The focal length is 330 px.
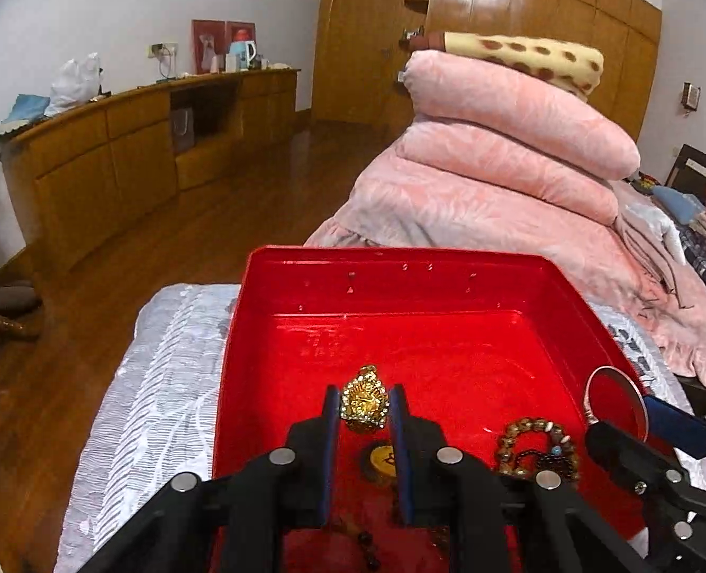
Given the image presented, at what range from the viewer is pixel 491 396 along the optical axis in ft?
0.71

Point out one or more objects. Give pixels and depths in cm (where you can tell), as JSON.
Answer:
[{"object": "beaded bracelet", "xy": [535, 445]}, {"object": "red tray", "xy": [391, 288], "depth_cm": 25.6}, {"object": "gold pendant", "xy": [364, 399], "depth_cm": 12.4}, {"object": "wooden sideboard", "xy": [141, 146], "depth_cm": 114.8}]

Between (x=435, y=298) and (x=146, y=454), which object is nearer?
(x=146, y=454)

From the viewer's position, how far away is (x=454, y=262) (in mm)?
248

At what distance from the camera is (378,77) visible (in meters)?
3.02

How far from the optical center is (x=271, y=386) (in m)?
0.21

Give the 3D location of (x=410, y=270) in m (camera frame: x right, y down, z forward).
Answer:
(0.044, -0.013, 0.248)

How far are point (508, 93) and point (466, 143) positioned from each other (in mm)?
171

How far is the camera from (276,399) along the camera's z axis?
0.20m

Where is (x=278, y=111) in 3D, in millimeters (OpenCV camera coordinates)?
(-569, -1330, 2160)

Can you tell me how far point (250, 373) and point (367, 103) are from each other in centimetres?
372.1

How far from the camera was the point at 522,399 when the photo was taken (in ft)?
0.70

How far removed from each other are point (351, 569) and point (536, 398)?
18.4 cm

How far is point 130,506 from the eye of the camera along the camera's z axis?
0.405 ft

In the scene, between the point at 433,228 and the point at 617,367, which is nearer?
the point at 617,367

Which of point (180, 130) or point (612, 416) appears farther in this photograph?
point (180, 130)

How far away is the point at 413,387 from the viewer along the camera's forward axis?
219 millimetres

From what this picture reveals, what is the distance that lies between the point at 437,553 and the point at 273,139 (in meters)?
2.55
